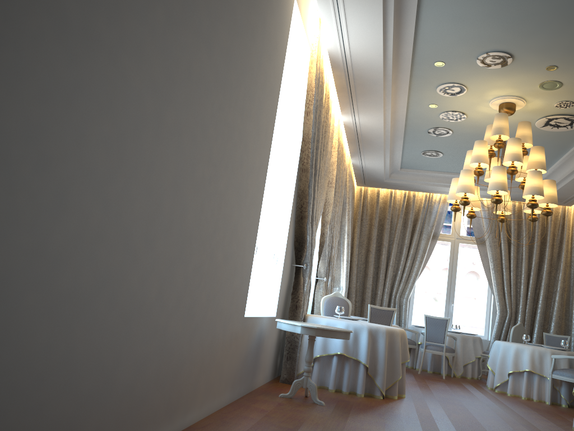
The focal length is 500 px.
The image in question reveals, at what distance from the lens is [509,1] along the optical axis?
515 centimetres

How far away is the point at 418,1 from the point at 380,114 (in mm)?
2608

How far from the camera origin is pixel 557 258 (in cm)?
1152

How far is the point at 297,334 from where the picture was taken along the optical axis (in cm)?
615

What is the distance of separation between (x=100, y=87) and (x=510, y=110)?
665cm

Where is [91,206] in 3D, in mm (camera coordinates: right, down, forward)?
(-831, -39, 2110)

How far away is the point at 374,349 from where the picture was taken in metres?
6.03

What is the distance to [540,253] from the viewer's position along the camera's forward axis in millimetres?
11607

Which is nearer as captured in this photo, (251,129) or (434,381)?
(251,129)

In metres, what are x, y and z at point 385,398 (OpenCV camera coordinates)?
(1.19, 2.20, 5.99)

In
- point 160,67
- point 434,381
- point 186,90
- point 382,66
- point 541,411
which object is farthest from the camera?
point 434,381

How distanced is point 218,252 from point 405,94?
16.1ft

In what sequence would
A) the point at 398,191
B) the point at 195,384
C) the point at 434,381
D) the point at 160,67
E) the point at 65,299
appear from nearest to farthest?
the point at 65,299
the point at 160,67
the point at 195,384
the point at 434,381
the point at 398,191

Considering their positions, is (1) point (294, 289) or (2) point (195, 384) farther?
(1) point (294, 289)

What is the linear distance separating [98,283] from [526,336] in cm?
859

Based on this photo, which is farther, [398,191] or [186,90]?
[398,191]

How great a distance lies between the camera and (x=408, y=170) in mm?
11363

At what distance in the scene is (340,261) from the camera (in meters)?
11.0

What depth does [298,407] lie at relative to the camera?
15.4 ft

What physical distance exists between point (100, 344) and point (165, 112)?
123cm

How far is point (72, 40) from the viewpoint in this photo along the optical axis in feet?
6.17

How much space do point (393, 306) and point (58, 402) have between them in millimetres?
10399

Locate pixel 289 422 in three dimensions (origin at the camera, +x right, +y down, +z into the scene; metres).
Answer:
(0.02, 1.69, 4.06)
